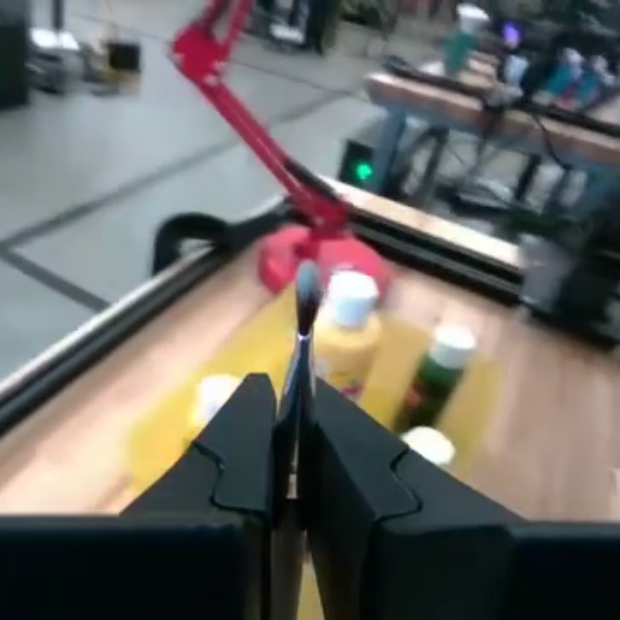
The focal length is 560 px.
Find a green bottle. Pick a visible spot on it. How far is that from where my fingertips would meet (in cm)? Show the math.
Where the fingertips would meet: at (284, 411), depth ≈ 11.0 cm
Green bottle: at (441, 367), depth ≈ 41.1 cm
Forward = object depth − fingertip depth = 41.1 − 11.0 = 30.1 cm
Right of the fingertips ≈ 14.4 cm
Down from the fingertips ≈ 2.0 cm
Straight-line distance = √(forward² + right² + down²) = √(30.1² + 14.4² + 2.0²) = 33.4 cm
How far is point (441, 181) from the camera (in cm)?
261.3
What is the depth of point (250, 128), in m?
0.526
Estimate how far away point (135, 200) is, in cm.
256.1
